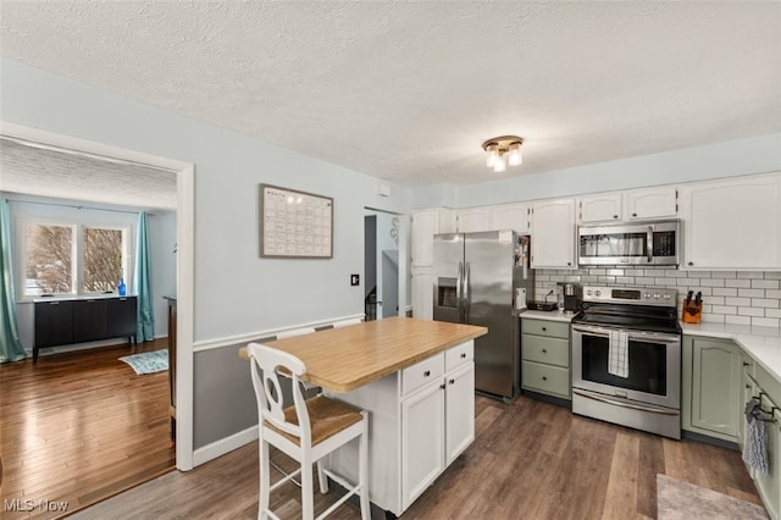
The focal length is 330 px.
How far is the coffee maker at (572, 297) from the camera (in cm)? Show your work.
Opposite edges: (571, 281), (571, 312)
Physical size ≈ 32.4 cm
Apparent size = 312 - 281 = 31 px
Distance from the camera = focal length · physical size / apparent size = 330 · 32.4 / 31 = 344.9 cm
